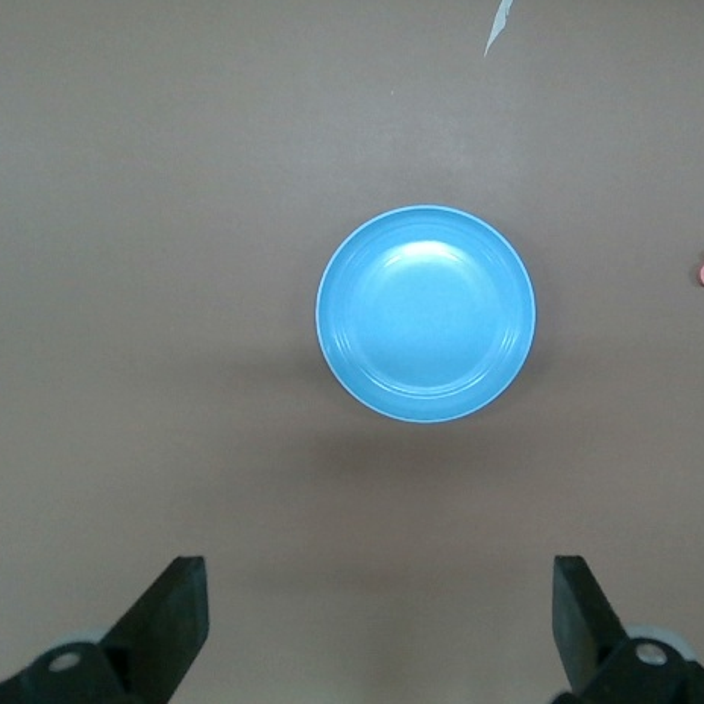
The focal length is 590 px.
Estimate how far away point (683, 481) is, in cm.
59.2
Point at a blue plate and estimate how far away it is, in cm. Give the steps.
Position in the image: (425, 302)
Endpoints: (328, 363), (522, 266)
Size in the image = sqrt((522 - 328)^2 + (363 - 266)^2) = 217 px
True size: about 19.7 cm
Distance = focal length * true size / size in the image = 590 * 19.7 / 217 = 53.6 cm
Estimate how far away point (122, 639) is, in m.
0.114
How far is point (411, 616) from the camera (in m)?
0.612
